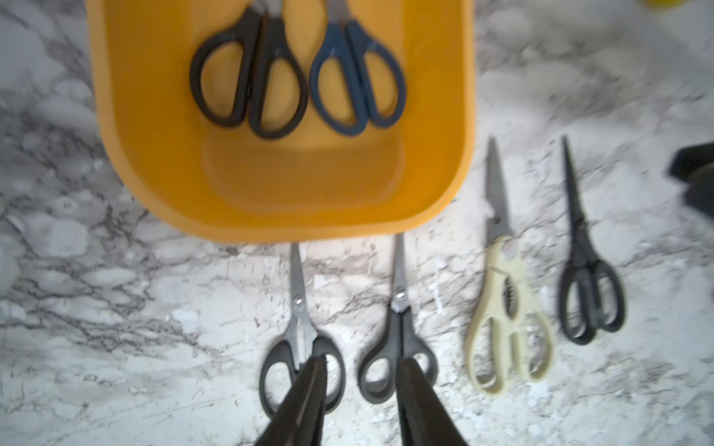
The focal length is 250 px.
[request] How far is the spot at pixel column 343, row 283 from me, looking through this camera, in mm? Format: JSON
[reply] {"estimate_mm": 184}
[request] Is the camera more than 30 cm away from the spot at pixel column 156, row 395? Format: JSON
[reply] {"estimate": false}
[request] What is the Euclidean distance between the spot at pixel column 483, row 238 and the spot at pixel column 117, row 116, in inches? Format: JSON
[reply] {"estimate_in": 9.2}
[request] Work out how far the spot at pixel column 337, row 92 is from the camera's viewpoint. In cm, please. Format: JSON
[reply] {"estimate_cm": 17.6}
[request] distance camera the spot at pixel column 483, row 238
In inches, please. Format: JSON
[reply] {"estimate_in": 8.2}
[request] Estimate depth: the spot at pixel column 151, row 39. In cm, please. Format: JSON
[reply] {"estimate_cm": 12.4}
